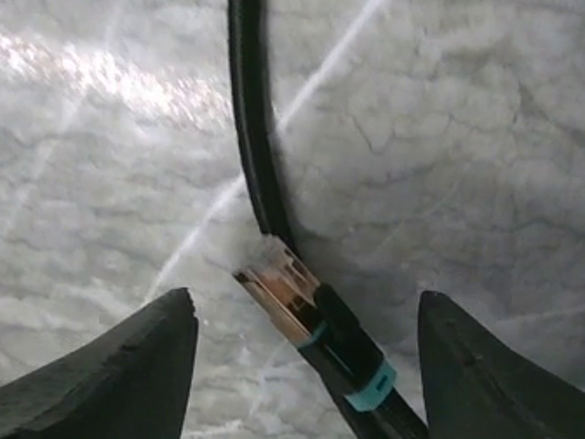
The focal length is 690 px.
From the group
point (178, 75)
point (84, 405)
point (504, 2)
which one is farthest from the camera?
point (178, 75)

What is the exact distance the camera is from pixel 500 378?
0.303 ft

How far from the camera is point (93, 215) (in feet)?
0.56

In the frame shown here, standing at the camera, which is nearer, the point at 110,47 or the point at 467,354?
the point at 467,354

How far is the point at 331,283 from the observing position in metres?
0.16

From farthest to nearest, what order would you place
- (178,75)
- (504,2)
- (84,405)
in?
(178,75) > (504,2) > (84,405)

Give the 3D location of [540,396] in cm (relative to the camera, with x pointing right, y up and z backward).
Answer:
(3.2, -2.3, -8.6)

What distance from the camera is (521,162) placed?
0.14m

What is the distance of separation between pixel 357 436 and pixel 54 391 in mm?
100

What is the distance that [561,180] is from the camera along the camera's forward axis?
140 millimetres

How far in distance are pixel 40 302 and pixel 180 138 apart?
0.06 metres

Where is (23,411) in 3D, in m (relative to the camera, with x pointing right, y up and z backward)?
(-0.032, -0.023, -0.083)

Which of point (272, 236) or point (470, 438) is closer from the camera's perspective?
point (470, 438)

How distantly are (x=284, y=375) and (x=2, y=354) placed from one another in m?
0.08

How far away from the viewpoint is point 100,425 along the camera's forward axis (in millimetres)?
93

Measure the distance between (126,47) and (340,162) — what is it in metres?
0.05

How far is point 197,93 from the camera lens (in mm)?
151

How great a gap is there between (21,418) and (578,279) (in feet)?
0.38

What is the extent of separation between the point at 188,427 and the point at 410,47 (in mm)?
119

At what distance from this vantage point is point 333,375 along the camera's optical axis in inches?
6.10

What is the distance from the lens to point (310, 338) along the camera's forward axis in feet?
0.50

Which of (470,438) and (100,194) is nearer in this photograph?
(470,438)

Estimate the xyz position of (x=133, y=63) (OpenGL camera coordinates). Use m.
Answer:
(-0.035, 0.034, -0.152)
